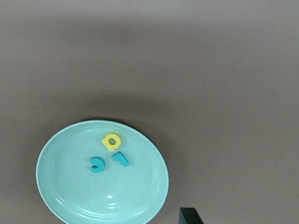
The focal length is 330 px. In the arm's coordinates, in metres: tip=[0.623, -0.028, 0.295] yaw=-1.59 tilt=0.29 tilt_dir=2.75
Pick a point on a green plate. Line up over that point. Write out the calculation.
Green plate: at (76, 198)
Where the gripper would land: (120, 60)
Gap right in the picture: about -0.068 m
Gap up in the picture: about -0.224 m
Picture right, in the arm's axes = (cos(yaw), sin(yaw)) = (cos(-1.59), sin(-1.59)) = (-0.019, -1.000)
Picture up, in the arm's axes = (-sin(yaw), cos(yaw)) = (1.000, -0.019)
Move = gap right * picture right + gap up * picture up = -0.068 * (-0.019, -1.000) + (-0.224) * (1.000, -0.019) = (-0.223, 0.072) m
Target = tip + move = (0.623, -0.028) + (-0.223, 0.072) = (0.400, 0.044) m
Length of the move = sqrt((-0.223)^2 + 0.072^2) = 0.234 m
Lined up already (within 0.02 m)? 0.234 >= 0.02, so no
